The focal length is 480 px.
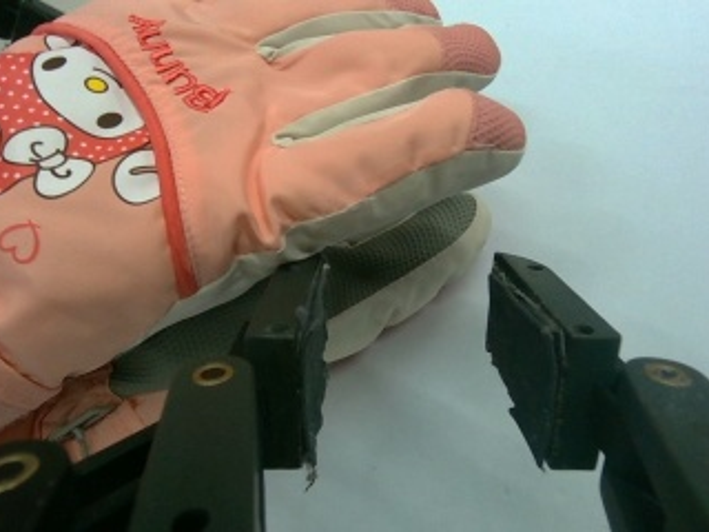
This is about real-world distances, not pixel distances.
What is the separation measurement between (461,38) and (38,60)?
99 mm

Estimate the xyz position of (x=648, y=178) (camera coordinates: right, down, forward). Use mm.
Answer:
(117, -35, 188)

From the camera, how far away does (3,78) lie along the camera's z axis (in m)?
0.100

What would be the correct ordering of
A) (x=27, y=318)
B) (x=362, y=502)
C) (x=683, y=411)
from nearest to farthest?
1. (x=683, y=411)
2. (x=27, y=318)
3. (x=362, y=502)

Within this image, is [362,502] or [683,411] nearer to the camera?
[683,411]

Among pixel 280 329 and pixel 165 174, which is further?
pixel 165 174

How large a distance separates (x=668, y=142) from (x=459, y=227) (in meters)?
0.108

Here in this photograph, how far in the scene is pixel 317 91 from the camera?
121mm

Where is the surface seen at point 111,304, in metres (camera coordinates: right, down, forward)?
(-0.054, 0.009, 0.108)

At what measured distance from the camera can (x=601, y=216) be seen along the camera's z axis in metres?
0.181

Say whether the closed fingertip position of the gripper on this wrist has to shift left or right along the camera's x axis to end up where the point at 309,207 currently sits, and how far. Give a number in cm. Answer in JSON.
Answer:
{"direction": "left", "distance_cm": 2.0}

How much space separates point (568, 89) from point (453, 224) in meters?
0.118

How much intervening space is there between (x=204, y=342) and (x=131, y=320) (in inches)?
0.92

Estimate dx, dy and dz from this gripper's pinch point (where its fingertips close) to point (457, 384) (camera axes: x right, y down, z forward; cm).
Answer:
(2.1, 3.2, 4.1)

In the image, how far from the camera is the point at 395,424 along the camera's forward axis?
14.9 centimetres

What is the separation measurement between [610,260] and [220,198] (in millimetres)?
137

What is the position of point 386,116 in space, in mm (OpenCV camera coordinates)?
(6, -30, 96)

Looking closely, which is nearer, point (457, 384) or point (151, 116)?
point (151, 116)

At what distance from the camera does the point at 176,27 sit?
0.117m

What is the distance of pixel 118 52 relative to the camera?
0.117 metres

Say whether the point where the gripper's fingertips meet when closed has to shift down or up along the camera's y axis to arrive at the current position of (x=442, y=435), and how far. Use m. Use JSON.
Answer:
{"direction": "down", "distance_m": 0.045}

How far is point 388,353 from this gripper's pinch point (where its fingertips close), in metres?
0.056

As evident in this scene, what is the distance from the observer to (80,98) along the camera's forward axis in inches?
4.45

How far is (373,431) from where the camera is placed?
0.149 metres

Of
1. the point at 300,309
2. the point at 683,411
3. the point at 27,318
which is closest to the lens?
the point at 683,411

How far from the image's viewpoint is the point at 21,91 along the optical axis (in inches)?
4.20
